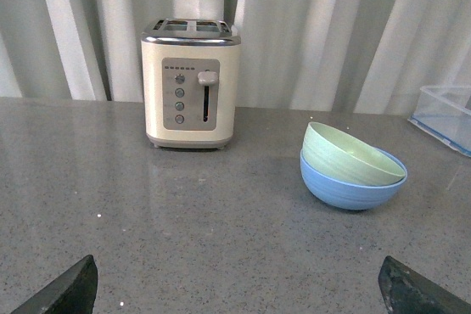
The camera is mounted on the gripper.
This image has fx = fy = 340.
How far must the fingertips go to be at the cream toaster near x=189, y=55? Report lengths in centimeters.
About 44.6 cm.
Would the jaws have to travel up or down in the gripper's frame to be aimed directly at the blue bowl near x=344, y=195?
The gripper should go down.
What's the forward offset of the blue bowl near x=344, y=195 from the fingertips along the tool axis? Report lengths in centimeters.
28.1 cm in the pointing direction.
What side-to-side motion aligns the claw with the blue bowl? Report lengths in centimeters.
Just about 16.4 cm to the right.
